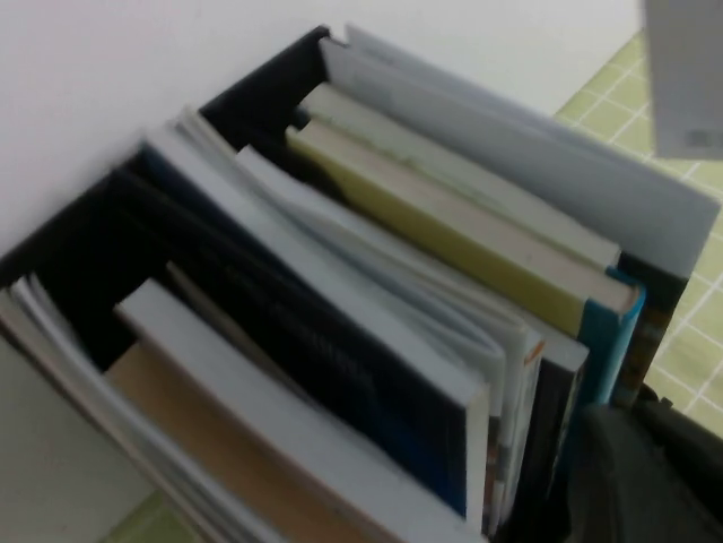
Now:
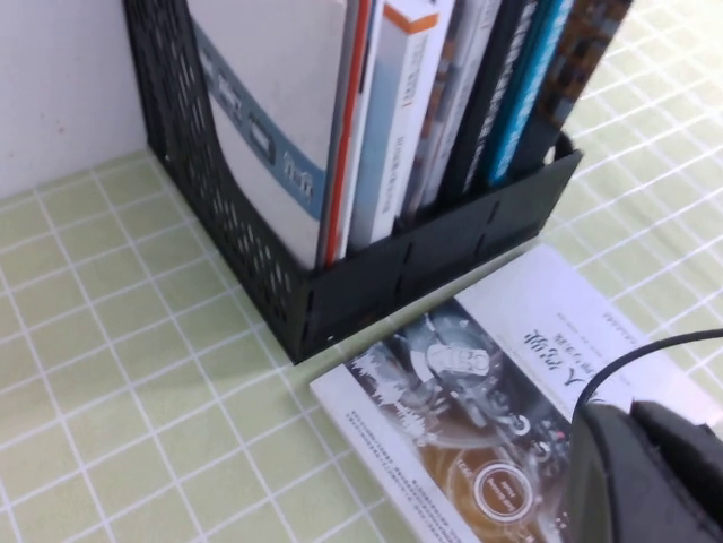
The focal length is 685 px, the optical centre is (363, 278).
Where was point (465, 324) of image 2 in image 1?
out of view
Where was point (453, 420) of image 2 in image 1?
out of view
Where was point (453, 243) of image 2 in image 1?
out of view
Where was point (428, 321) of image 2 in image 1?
out of view
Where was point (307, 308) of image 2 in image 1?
out of view
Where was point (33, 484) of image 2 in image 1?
out of view
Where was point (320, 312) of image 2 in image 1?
out of view
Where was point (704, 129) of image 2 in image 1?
out of view
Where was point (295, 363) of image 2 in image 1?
out of view
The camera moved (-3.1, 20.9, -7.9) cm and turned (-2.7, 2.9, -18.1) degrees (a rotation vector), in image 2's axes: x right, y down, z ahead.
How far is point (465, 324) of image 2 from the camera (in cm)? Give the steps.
Same point in image 1: out of view, so can't triangulate
Estimated depth ≈ 54.6 cm
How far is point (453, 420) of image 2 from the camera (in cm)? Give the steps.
Same point in image 1: out of view, so can't triangulate
Estimated depth ≈ 49.5 cm
